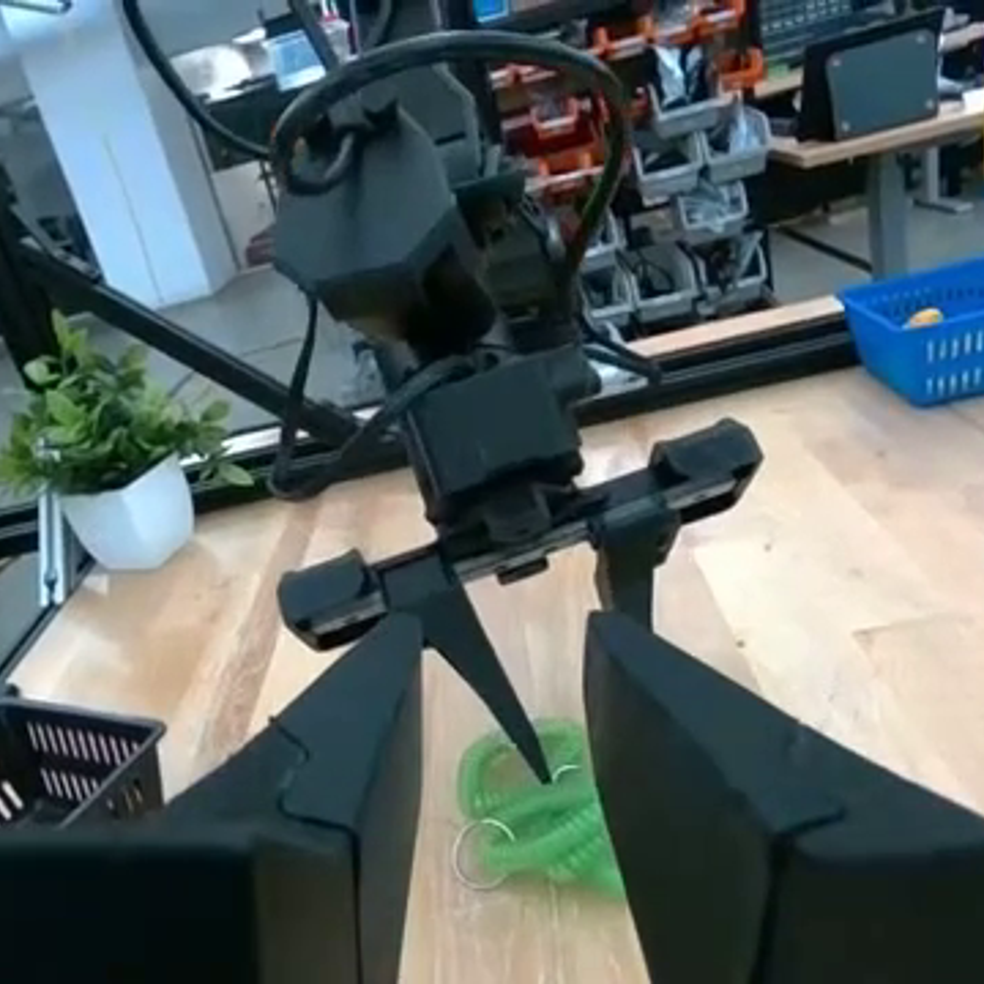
**Question:** Could you work out how far sideways the hand needs to shift to line up with the black basket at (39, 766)?
A. 18.4 centimetres left
B. 18.4 centimetres right
**Answer:** A

**Question:** Estimate the distance between the camera and the black basket.
A. 40.9 centimetres
B. 78.9 centimetres
**Answer:** A

**Question:** camera image wise should i go up or down to be aiming at the black basket
A. up
B. down
**Answer:** B

